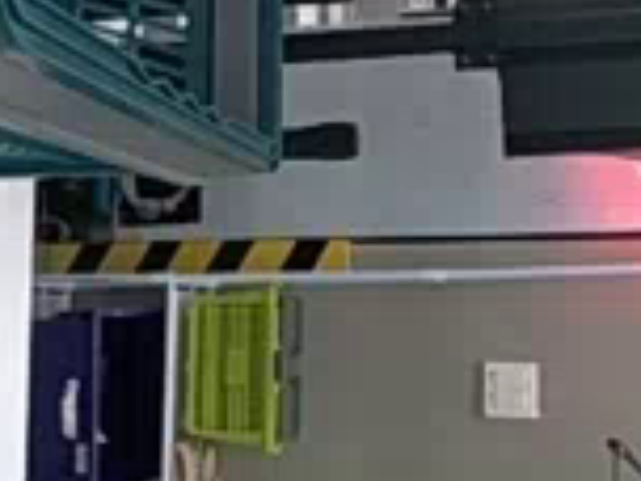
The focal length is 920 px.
Where along the depth axis is the spot at pixel column 622, row 107, counting from the camera? (in feet)
about 4.9 feet
So how far away from us is the spot at pixel column 390, row 407 in this picture? (in feet)
about 7.3 feet
Quick one: depth of the spot at pixel column 613, row 364? (in feet)
about 6.9 feet
Q: distance between the spot at pixel column 613, row 364 and the spot at pixel column 390, row 407? (in feet)
about 1.7 feet
